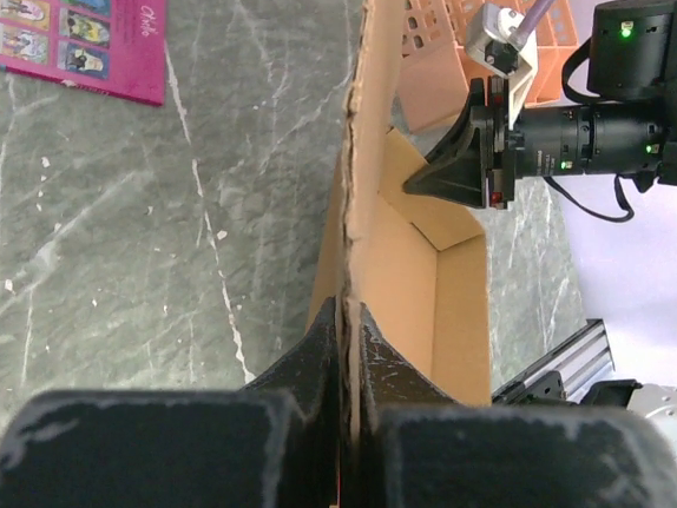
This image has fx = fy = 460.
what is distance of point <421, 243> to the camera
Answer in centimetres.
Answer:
Roughly 50.3 cm.
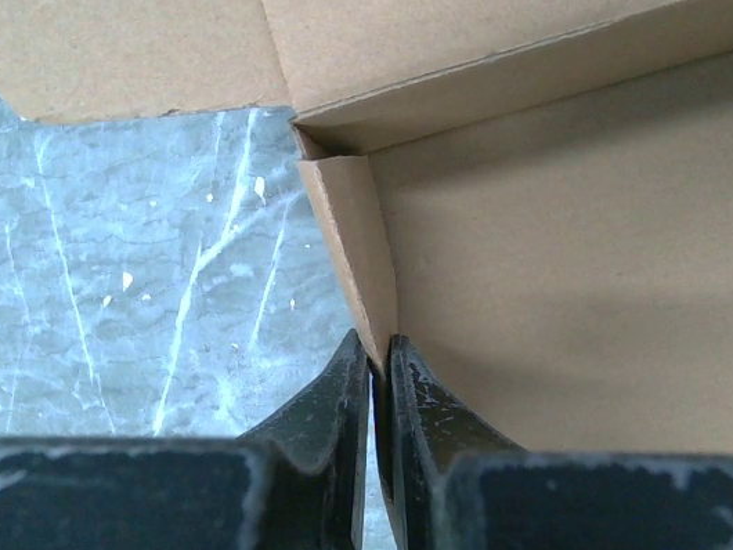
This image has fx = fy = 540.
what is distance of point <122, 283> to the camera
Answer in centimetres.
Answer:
Roughly 21.6 cm.
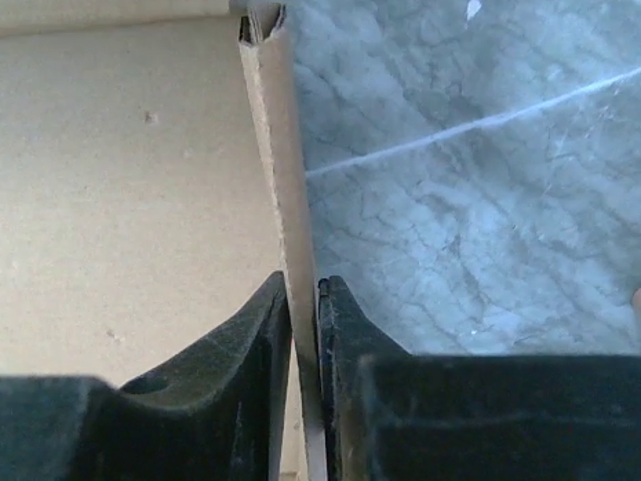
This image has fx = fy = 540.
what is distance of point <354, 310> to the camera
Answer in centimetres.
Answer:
Roughly 11.5 cm.
